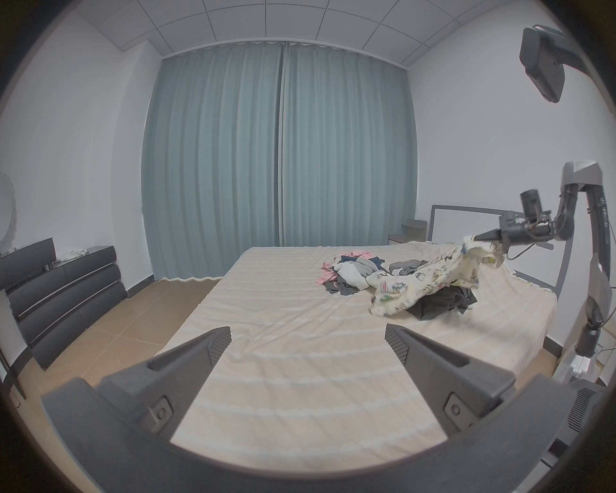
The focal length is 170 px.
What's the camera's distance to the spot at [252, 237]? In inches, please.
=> Around 67.6 in
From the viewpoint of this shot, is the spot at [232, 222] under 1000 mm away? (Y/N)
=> N
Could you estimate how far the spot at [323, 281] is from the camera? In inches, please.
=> Around 31.1 in
